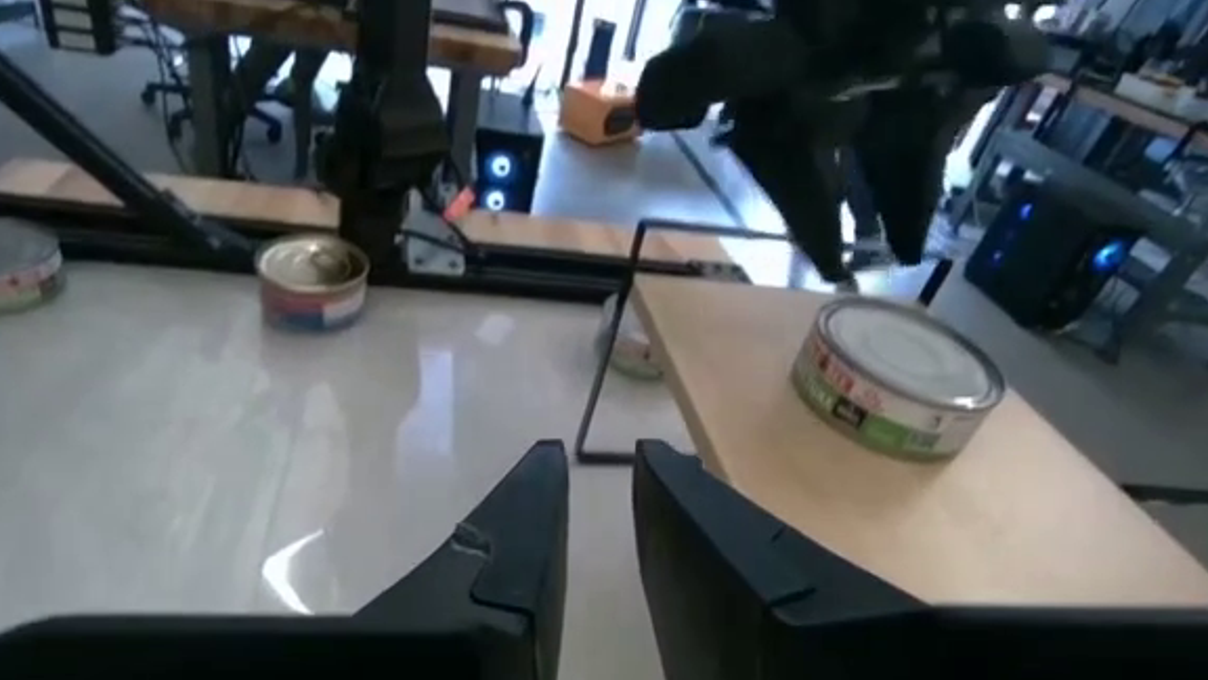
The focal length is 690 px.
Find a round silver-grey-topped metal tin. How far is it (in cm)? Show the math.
Location: (896, 380)
Opposite edges: (812, 324), (974, 432)
Apparent span = sqrt((974 - 812)**2 + (432 - 324)**2) = 195 px
Actual span ~ 8.2 cm
Depth = focal length * actual span / apparent span = 690 * 8.2 / 195 = 29.0 cm
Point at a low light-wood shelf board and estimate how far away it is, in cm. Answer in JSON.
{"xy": [928, 513], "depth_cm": 28.1}
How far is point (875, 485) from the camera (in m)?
0.289
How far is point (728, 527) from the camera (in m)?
0.075
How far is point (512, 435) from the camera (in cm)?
49.3
